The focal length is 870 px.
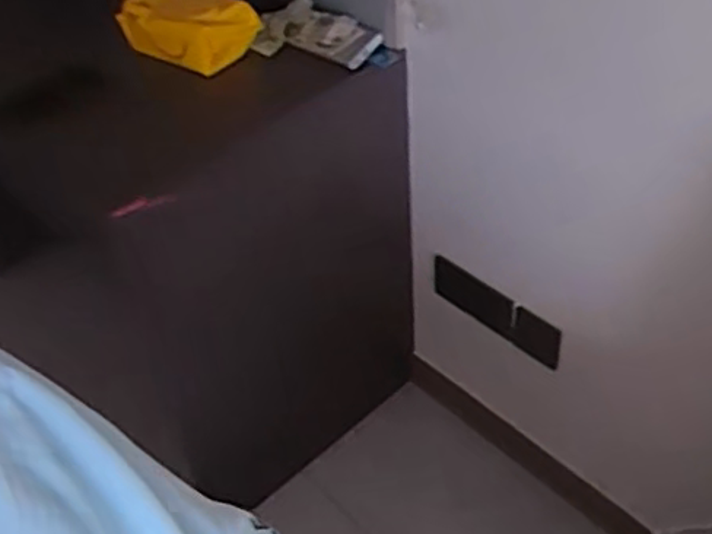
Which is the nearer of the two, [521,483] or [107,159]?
[107,159]

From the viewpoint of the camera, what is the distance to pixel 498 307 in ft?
4.703

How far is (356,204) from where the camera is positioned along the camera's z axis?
1.489 meters

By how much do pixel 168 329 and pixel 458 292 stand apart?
584mm

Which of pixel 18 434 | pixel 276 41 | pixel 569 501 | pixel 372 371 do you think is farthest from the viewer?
pixel 372 371

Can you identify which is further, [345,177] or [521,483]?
[521,483]

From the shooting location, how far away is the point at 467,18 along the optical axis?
1131 mm

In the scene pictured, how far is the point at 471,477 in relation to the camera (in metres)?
1.638

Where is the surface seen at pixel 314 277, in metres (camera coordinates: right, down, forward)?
(-0.078, 0.020, 1.619)

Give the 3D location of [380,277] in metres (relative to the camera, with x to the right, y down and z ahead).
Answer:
(0.045, 0.020, 1.608)

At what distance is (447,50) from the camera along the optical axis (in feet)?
3.943

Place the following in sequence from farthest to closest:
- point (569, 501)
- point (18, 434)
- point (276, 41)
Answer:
1. point (569, 501)
2. point (276, 41)
3. point (18, 434)

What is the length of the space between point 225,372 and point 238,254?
0.280 m

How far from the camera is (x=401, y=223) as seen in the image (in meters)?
1.519

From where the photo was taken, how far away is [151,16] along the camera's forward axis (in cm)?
122.7

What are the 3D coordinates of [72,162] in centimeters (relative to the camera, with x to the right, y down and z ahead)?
(-46.1, -17.0, 141.3)

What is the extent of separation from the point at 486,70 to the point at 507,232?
28.2 centimetres

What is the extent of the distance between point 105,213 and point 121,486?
1.264 m

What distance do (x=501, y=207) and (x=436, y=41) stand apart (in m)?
0.283

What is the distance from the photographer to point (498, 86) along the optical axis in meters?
1.186

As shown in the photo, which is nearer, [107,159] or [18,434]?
[18,434]

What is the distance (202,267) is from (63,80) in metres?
0.448

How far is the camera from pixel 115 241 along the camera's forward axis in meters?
1.573
